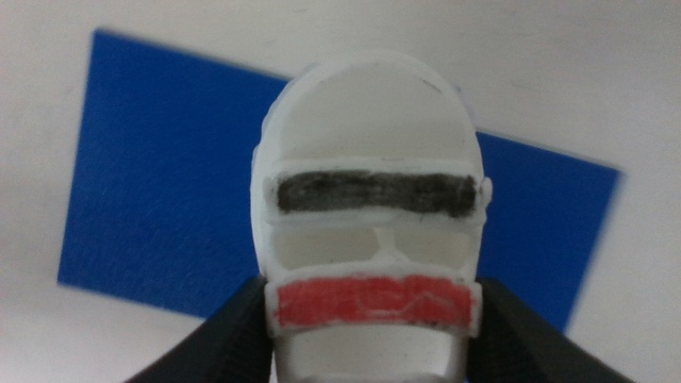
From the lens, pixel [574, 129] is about 18.1cm away.
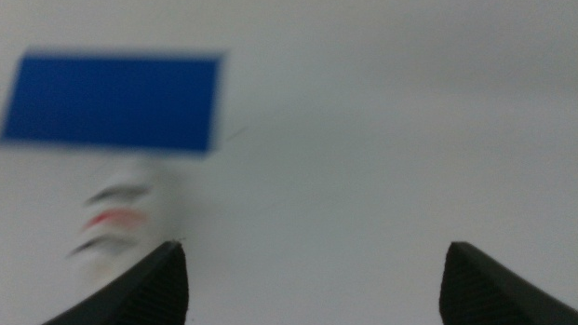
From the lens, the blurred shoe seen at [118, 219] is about 28.6cm away.
